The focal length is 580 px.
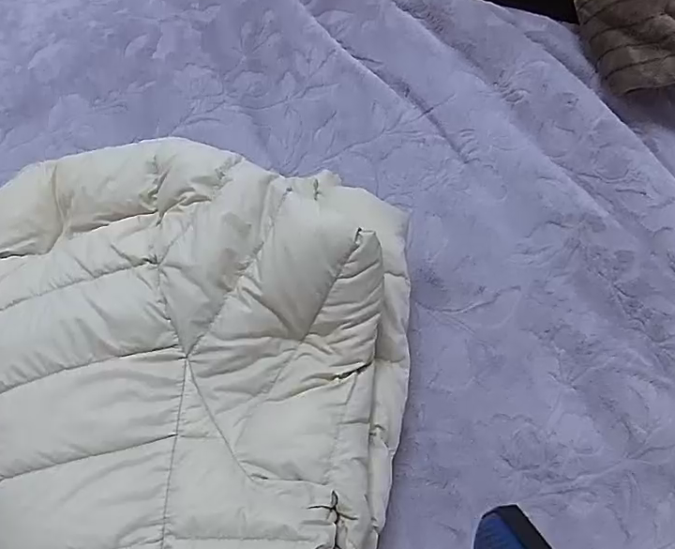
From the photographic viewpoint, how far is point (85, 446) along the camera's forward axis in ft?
0.801

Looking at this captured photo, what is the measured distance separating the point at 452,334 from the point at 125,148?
21.6 centimetres

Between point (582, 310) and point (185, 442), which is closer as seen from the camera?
point (185, 442)

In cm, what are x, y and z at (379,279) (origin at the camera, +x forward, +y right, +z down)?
(27.8, 2.0, 0.2)

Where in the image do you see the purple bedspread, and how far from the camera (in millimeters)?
(622, 317), 350 millimeters

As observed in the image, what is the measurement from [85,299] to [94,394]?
0.161 feet

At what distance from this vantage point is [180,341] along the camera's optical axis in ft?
0.867

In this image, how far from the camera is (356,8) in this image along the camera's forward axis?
467 mm

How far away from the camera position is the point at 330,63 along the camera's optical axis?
0.437 m

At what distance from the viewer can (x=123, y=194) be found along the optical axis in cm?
30.3

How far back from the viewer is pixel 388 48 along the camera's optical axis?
0.444 meters

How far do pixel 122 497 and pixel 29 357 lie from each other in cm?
9.0

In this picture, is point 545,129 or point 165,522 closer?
point 165,522

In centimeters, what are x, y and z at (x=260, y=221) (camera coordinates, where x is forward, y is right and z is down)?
(27.4, -3.6, -2.5)

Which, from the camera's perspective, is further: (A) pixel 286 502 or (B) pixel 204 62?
(B) pixel 204 62

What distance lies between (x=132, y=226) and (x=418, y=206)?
0.181m

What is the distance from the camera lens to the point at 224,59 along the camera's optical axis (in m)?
0.446

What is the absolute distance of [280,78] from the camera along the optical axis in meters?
0.435

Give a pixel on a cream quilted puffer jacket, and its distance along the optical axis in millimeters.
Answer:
(180, 395), 259 millimeters
